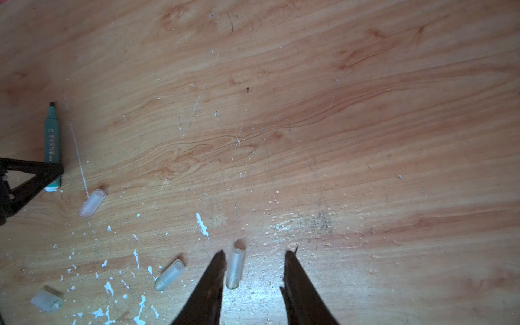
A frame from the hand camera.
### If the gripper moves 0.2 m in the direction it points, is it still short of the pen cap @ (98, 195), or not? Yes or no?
no

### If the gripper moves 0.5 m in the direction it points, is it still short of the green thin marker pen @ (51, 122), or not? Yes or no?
no

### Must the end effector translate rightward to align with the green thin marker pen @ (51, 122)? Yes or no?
no

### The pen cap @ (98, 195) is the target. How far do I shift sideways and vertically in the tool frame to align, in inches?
8.1 left and 2.6 down

